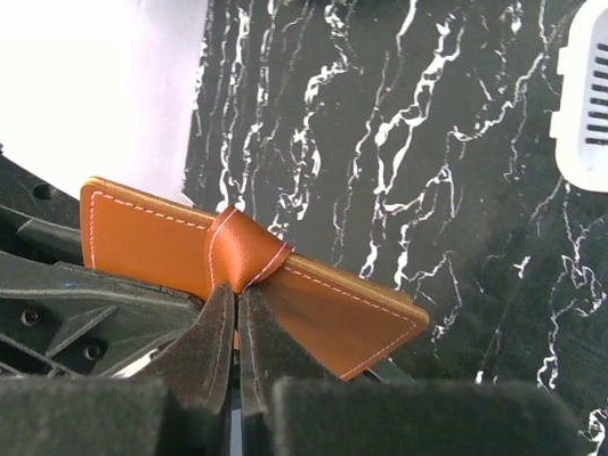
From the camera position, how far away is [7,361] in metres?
0.191

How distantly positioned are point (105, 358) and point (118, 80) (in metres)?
0.521

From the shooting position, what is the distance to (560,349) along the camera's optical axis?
343 millimetres

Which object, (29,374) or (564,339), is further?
(564,339)

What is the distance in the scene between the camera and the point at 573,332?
33.7cm

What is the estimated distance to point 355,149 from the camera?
471 mm

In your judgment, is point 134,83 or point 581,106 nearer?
point 581,106

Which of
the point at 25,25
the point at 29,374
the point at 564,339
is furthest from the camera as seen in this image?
the point at 25,25

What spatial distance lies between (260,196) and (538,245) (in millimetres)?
321

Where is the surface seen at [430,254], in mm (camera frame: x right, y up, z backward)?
(100, -22, -414)

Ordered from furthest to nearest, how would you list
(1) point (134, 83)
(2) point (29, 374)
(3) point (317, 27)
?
1. (1) point (134, 83)
2. (3) point (317, 27)
3. (2) point (29, 374)

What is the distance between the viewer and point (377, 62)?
444 millimetres

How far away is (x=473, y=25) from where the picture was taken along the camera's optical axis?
0.375 metres

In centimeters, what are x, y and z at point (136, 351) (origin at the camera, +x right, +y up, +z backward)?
(-6.6, -4.8, -18.7)

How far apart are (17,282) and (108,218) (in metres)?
0.054

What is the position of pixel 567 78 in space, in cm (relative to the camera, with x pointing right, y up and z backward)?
(14.4, 8.3, -29.1)

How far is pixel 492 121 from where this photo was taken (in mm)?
369

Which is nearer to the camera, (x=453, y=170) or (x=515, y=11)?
(x=515, y=11)

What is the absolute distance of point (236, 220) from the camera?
13.7cm

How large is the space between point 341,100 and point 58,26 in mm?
356

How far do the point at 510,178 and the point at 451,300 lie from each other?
0.104 metres

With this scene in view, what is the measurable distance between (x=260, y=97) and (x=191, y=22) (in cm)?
18.3

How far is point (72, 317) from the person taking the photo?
0.616 ft
